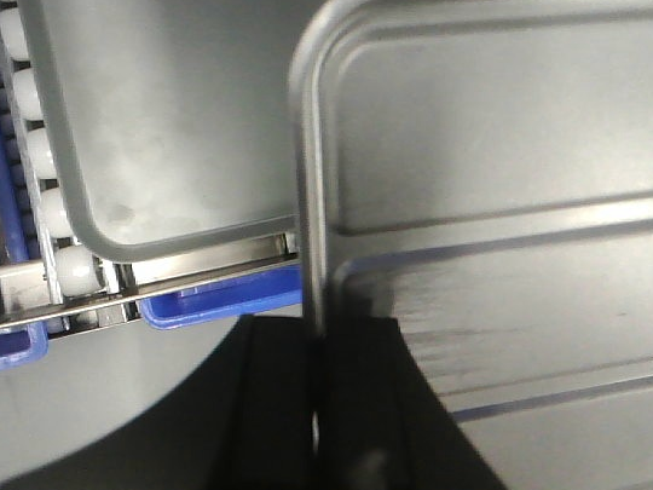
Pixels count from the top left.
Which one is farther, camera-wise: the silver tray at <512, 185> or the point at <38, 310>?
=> the point at <38, 310>
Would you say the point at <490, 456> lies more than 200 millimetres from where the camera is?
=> nope
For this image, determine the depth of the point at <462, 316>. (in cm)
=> 13.8 centimetres
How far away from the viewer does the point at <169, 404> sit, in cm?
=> 8.3 centimetres
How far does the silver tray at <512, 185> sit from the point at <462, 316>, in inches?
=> 1.2 inches
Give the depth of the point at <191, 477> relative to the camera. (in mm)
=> 63 millimetres
